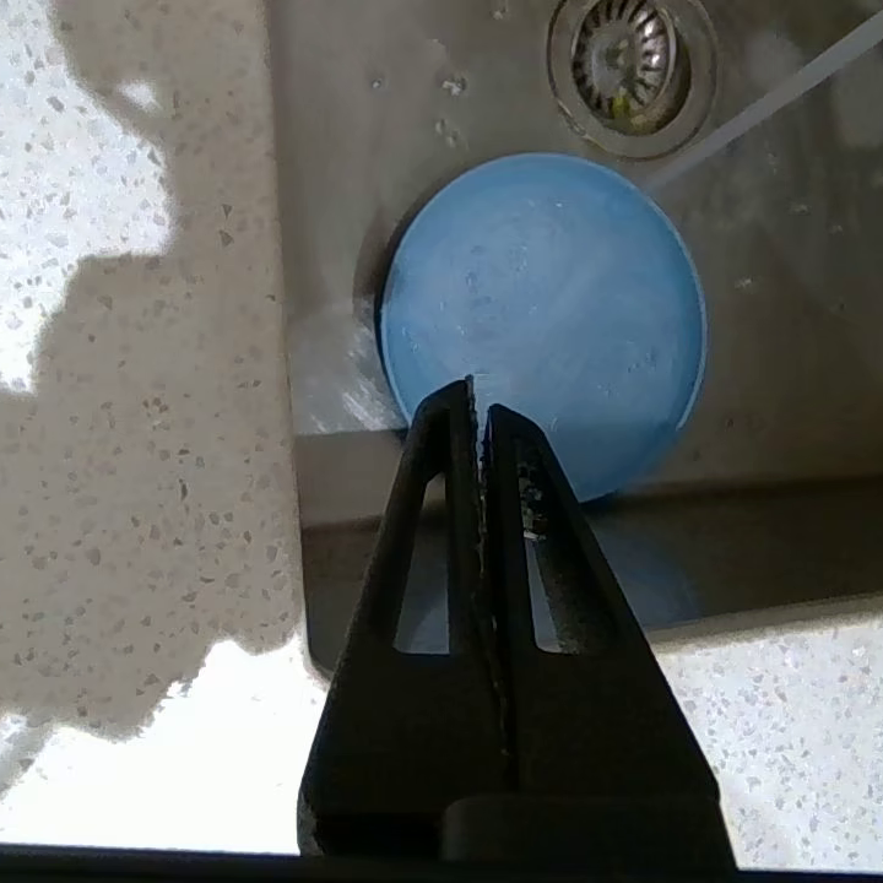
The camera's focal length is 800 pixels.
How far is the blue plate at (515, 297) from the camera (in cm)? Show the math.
Real size: about 19.8 cm
Opposite edges: (401, 243), (700, 384)
Size in pixels = sqrt((700 - 401)^2 + (384 - 243)^2) = 331 px
Depth = focal length * real size / size in pixels = 800 * 19.8 / 331 = 47.9 cm
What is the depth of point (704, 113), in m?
0.51
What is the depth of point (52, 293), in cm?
21.1
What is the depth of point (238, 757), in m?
0.23
